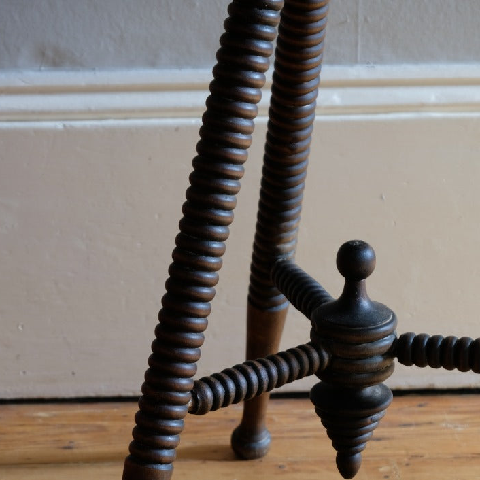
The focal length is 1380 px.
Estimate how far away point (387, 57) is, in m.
1.302
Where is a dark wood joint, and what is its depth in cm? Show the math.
Pixel: (353, 358)
Edge pixels: (349, 477), (357, 241)
Size in pixels = √((357 - 349)² + (477 - 241)²) = 236 px
Physical size ≈ 17.8 cm
Distance = focal length · physical size / size in pixels = 1380 · 17.8 / 236 = 104.1 cm
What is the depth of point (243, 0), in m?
0.896
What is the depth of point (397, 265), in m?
1.371
